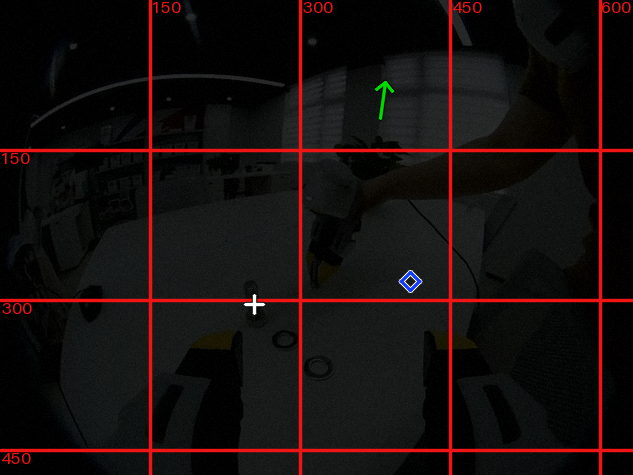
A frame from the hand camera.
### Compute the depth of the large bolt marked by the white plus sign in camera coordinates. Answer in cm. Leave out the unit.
26.0

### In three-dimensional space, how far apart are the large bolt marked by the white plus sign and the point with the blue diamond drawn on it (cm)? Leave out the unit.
31.5

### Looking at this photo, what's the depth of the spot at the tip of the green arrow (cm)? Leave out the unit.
206.0

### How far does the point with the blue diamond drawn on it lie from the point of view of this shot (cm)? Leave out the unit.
41.5

